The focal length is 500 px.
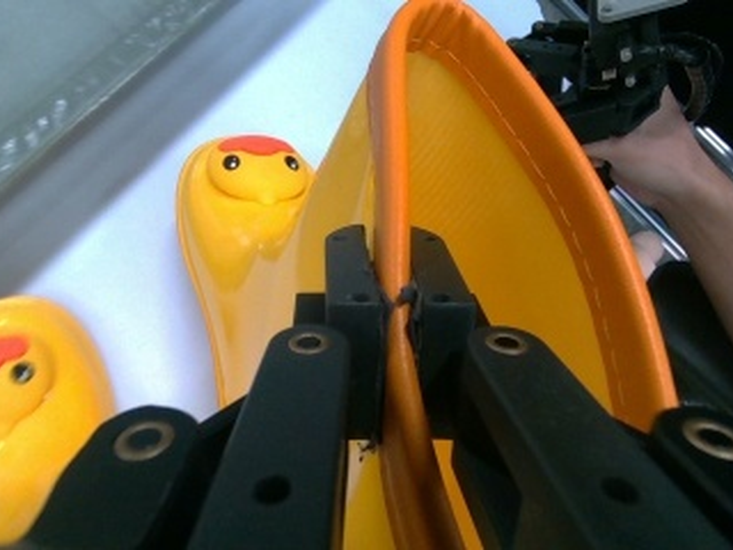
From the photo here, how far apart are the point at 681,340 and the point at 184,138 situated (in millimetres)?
431

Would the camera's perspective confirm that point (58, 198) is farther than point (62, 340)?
Yes

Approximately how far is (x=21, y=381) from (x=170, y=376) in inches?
3.13

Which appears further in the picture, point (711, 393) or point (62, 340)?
point (711, 393)

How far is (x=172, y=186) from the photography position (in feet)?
0.976

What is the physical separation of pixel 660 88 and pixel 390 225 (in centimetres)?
29.6

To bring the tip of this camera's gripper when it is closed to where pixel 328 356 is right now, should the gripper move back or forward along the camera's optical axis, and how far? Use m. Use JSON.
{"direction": "back", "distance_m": 0.033}

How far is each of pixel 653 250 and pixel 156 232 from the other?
139.3cm

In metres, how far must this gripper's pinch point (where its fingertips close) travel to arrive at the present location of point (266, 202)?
0.150

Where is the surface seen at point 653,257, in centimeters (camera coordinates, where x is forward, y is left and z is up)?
(135.0, -76.5, 4.6)

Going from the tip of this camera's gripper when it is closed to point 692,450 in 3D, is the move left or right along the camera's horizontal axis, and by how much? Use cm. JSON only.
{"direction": "right", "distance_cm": 3.8}

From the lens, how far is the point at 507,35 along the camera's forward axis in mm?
423

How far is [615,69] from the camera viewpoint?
303 millimetres

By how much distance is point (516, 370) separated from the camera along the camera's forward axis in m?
0.073

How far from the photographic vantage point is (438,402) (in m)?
0.090

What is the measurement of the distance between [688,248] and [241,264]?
1.155 ft

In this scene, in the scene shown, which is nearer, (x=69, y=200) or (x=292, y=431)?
(x=292, y=431)

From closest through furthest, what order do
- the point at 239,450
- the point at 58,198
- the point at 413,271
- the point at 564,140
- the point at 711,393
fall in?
the point at 239,450, the point at 413,271, the point at 564,140, the point at 58,198, the point at 711,393

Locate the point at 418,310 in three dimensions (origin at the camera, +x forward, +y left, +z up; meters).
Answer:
(0.089, -0.009, -0.006)

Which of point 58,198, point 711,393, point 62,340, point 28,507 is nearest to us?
point 28,507

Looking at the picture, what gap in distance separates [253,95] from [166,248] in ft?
0.390

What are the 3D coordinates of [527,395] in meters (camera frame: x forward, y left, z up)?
(0.067, -0.022, -0.016)

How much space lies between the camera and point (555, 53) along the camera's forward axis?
333 mm

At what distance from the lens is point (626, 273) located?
172 millimetres

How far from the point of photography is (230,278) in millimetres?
242

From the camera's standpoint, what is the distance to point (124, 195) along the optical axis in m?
0.286

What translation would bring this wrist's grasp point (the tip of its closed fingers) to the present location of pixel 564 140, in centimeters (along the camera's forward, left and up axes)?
(7.4, -7.0, 4.4)
